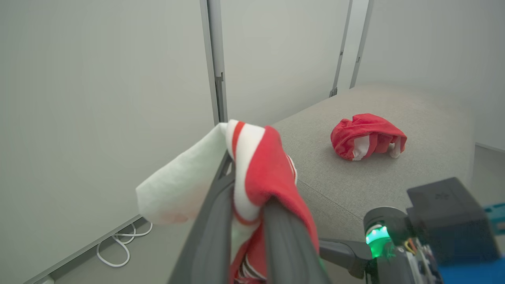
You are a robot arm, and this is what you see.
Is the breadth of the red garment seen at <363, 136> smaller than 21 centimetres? yes
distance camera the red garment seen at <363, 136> The red garment seen at <363, 136> sits about 41.2 centimetres away.
